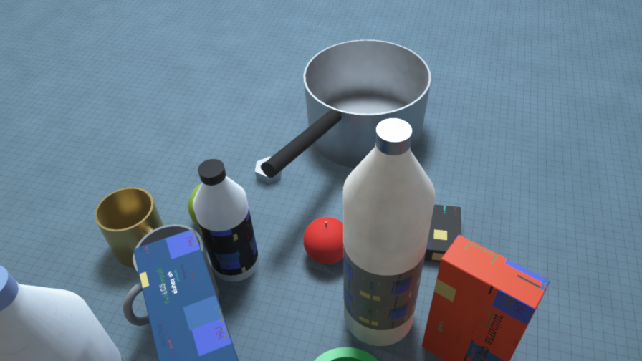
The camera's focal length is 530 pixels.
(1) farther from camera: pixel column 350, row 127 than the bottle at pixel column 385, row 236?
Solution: Yes.
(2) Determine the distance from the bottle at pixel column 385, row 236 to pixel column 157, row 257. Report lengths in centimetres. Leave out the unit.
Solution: 21.1
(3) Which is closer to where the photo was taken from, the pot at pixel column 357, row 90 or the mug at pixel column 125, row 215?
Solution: mug
